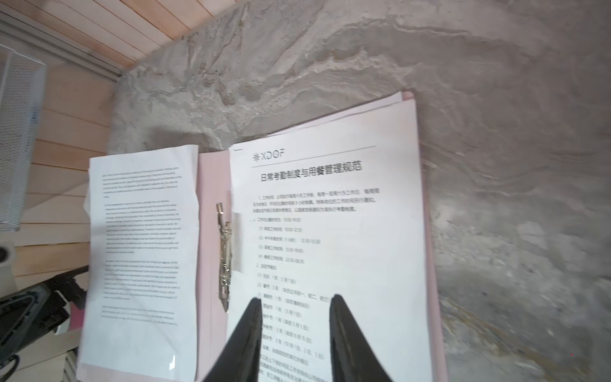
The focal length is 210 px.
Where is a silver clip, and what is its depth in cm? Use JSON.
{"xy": [223, 224], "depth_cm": 28.2}
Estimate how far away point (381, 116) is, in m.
0.193
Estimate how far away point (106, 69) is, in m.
0.593
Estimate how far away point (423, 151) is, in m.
0.172
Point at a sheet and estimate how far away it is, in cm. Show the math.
Location: (327, 183)
Edges: (234, 249), (425, 239)
Span in the image = sqrt((425 - 234)^2 + (249 - 239)^2) = 191 px
Real span: about 20.4 cm
Distance = focal length * real span / span in the image = 210 * 20.4 / 191 = 22.4 cm
